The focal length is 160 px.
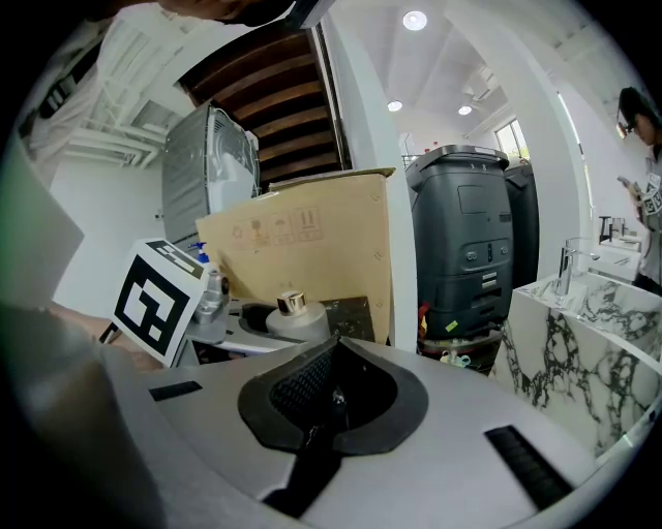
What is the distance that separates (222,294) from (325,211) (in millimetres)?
236

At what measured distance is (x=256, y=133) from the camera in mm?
1293

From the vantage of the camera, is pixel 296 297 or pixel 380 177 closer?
pixel 296 297

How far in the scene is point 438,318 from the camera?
669 millimetres

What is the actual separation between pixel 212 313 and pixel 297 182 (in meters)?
0.270

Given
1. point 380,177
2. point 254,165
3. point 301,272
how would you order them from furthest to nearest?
1. point 254,165
2. point 301,272
3. point 380,177

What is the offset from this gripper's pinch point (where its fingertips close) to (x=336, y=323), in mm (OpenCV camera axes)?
(8, 57, 164)

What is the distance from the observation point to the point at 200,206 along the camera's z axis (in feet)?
2.075

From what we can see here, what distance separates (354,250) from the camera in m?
0.330

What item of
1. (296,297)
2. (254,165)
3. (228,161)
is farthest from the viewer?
(254,165)

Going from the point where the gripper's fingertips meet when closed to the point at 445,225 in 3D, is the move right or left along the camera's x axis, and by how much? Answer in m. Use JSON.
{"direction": "right", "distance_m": 0.480}

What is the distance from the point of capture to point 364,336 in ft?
0.739

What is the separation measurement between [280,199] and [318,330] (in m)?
0.270

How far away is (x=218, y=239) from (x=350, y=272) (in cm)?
34.9

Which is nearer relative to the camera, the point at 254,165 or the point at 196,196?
the point at 196,196

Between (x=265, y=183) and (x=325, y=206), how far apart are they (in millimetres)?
2133

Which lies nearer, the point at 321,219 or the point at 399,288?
the point at 321,219

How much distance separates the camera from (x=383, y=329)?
40.5 centimetres

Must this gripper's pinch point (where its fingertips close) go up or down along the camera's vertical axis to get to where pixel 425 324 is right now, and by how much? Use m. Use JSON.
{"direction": "down", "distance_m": 0.265}

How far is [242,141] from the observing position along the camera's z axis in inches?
33.30

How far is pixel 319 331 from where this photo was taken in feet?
0.465

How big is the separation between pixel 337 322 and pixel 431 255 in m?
0.612

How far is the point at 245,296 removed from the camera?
0.393 m

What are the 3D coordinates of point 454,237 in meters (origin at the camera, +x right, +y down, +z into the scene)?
(0.512, -0.112, 0.578)

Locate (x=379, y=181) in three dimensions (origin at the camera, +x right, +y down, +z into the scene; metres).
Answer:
(0.083, -0.159, 0.279)

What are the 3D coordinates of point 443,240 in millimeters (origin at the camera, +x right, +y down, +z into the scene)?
(471, -101, 607)

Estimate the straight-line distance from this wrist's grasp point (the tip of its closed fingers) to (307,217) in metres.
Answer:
0.255
